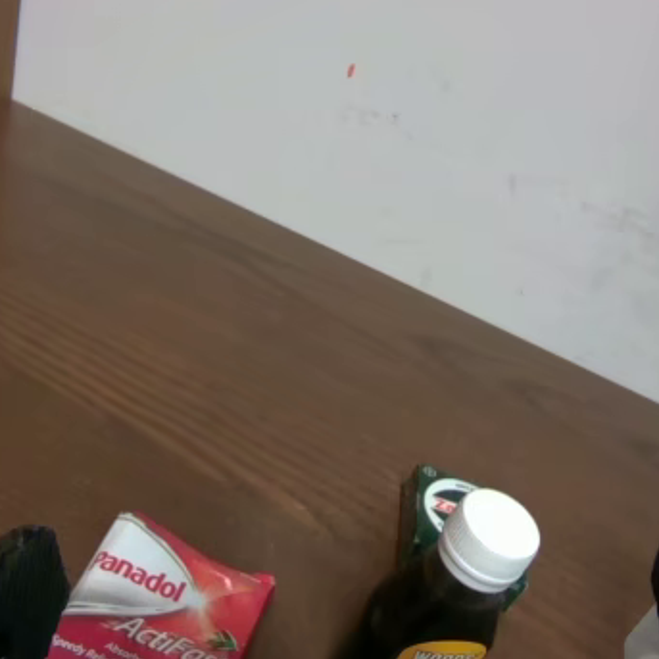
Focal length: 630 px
Prompt: how far do my fingers have to go to hit the small dark bottle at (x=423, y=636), each way
Measure in mm.
Response: 28 millimeters to the right, 118 millimeters down and 78 millimeters forward

Prompt: Left or right: where is the white cap relative to the jaws?
Response: right

Prompt: Estimate how far from the lens the white cap is. Measure in mm.
Response: about 204 millimeters

